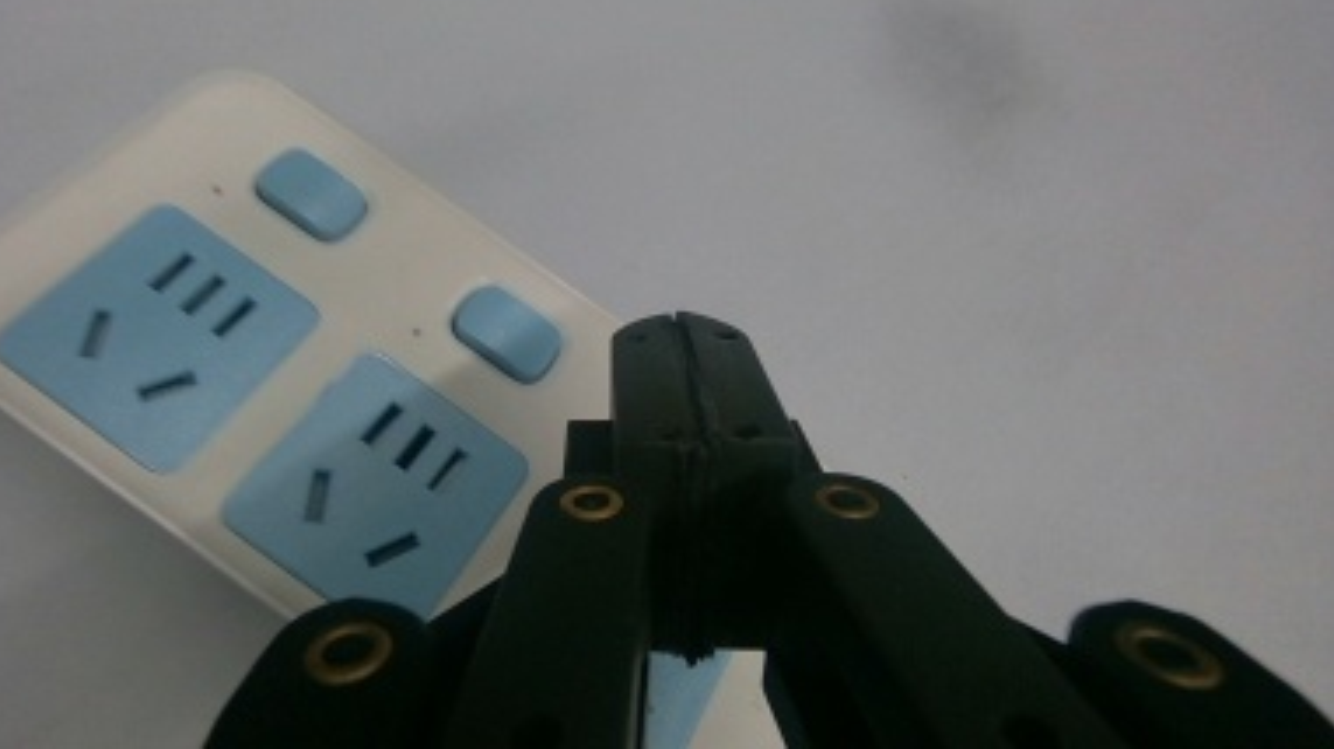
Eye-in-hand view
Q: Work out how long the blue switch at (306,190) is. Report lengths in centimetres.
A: Roughly 2 centimetres.
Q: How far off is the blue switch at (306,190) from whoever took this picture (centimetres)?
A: Roughly 13 centimetres.
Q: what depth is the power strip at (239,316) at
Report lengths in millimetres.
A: Roughly 121 millimetres.
